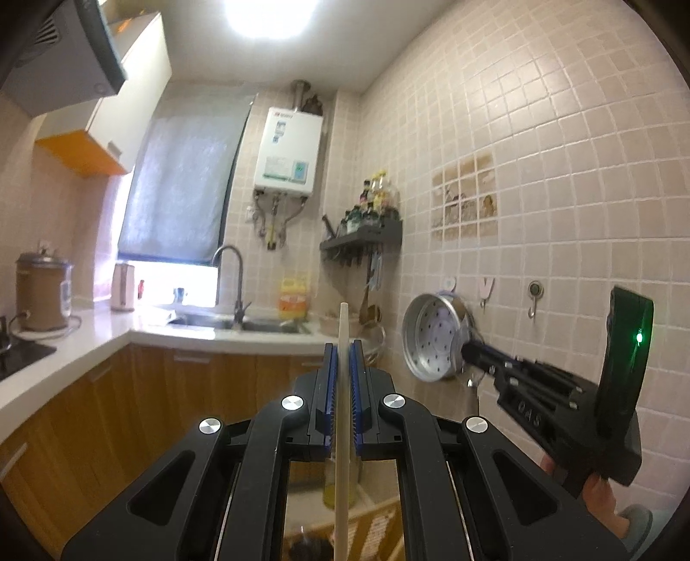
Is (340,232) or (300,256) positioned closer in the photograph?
(340,232)

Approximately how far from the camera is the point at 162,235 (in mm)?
1239

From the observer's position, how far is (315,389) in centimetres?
9.2

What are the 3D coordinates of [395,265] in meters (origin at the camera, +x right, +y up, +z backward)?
(0.202, 0.082, -1.049)

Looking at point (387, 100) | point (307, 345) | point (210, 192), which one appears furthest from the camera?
point (210, 192)

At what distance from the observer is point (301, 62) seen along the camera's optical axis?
1182mm

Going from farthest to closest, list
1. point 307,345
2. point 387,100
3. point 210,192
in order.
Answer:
point 210,192 → point 387,100 → point 307,345

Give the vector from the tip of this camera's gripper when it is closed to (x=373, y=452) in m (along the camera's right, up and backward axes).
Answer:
(0.009, -0.015, 0.063)

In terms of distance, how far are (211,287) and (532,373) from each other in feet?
5.074

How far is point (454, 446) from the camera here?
6.1cm

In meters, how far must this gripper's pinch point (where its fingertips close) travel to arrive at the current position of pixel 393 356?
0.939

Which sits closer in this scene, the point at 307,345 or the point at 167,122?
the point at 307,345

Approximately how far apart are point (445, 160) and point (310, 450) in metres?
0.926

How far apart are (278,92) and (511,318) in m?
1.850

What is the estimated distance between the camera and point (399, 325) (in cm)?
99.1

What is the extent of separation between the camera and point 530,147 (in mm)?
470

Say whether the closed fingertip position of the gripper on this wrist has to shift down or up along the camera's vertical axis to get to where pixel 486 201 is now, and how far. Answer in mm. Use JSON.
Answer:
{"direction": "up", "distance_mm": 265}

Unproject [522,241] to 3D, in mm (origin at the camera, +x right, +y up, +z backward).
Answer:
(420, 105, -521)

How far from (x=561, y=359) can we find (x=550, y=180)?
0.393 metres

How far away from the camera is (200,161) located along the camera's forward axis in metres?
1.293

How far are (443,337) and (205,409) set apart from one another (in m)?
0.910

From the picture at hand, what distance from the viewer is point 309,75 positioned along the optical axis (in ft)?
4.292

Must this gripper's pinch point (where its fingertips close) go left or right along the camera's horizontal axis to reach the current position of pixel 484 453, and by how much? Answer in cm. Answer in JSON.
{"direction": "right", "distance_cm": 3.7}

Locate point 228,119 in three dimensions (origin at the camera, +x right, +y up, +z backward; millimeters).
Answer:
(-738, 1055, -1326)

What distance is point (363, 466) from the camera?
1136 mm

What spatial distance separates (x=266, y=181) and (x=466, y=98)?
42.46 inches
